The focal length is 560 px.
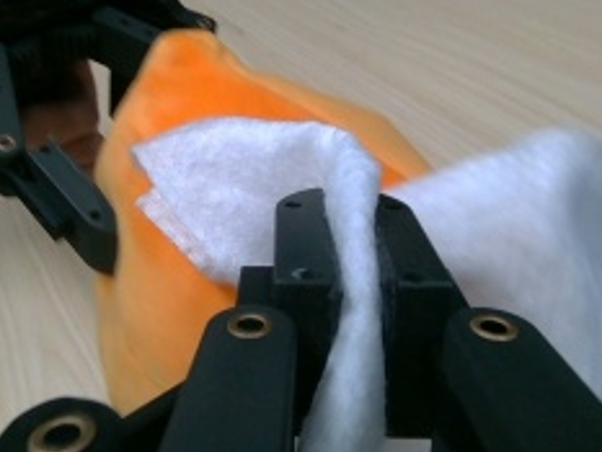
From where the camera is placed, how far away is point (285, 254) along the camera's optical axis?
81 millimetres

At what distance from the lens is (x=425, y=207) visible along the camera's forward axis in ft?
0.351

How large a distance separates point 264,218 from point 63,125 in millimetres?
146

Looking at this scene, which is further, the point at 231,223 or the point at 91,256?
the point at 91,256

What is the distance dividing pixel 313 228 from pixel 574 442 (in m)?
0.047

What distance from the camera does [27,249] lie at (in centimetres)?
30.5

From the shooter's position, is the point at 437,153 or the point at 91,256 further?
the point at 437,153

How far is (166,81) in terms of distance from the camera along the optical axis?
0.459ft

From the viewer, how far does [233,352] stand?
64 mm

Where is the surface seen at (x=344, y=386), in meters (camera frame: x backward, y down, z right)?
(-0.075, 0.021, 0.006)

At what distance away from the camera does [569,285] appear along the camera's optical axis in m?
0.101

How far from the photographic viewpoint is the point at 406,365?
7.7 cm

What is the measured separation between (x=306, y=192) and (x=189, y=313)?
0.033m

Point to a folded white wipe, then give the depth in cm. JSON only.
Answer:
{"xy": [510, 220], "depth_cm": 10.1}

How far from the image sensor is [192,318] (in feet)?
0.357

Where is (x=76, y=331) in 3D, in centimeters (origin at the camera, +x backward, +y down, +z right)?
(-26.2, 4.9, -10.5)

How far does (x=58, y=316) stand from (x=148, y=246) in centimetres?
18.3

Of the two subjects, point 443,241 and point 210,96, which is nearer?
point 443,241
